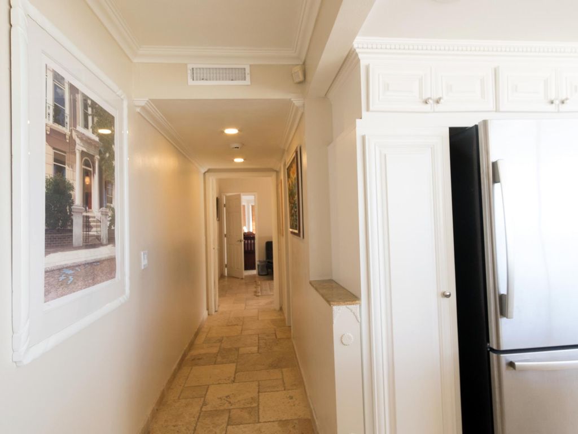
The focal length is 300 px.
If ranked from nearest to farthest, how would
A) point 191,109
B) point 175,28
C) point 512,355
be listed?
point 512,355
point 175,28
point 191,109

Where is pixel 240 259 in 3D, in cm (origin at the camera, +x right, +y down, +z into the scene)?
(-120, 104, 739)

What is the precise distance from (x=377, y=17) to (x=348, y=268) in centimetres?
123

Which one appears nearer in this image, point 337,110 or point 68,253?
point 68,253

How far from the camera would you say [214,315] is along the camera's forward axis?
456 cm

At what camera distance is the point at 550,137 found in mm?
1418

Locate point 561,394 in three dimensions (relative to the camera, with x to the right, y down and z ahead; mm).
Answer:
(1237, 807, 1372)

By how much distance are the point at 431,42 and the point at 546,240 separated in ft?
3.63

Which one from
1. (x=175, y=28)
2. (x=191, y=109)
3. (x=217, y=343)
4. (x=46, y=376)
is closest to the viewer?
(x=46, y=376)

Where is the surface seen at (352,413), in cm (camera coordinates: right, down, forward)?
(31, 96, 148)

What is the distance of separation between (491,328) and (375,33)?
1493mm

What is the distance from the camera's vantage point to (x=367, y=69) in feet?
4.99

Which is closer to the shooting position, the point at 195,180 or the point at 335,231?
the point at 335,231

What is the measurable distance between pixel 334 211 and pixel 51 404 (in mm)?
1609

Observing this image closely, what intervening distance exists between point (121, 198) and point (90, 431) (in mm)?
1117

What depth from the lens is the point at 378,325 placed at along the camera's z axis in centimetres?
149

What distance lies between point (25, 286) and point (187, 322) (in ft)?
8.29

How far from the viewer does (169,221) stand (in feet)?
8.63

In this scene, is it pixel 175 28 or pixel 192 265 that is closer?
pixel 175 28

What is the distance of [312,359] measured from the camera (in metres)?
2.11

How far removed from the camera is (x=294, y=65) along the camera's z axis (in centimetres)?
204

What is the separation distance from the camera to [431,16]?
137 centimetres

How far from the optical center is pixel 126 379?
5.74 ft
